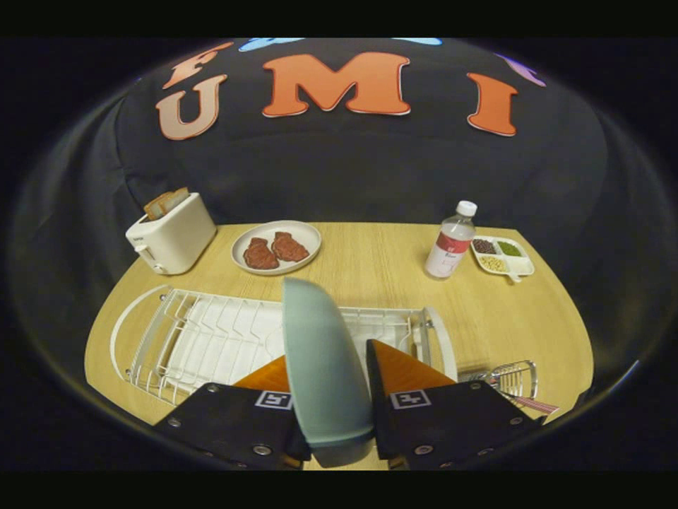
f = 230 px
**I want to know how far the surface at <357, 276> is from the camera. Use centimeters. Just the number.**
43.5

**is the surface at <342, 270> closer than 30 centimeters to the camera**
no

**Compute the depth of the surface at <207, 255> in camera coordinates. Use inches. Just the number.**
18.9

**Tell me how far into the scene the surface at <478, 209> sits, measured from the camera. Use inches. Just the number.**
21.4

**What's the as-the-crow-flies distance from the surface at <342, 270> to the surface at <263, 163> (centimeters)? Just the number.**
33.8

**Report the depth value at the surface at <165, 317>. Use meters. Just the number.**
0.335

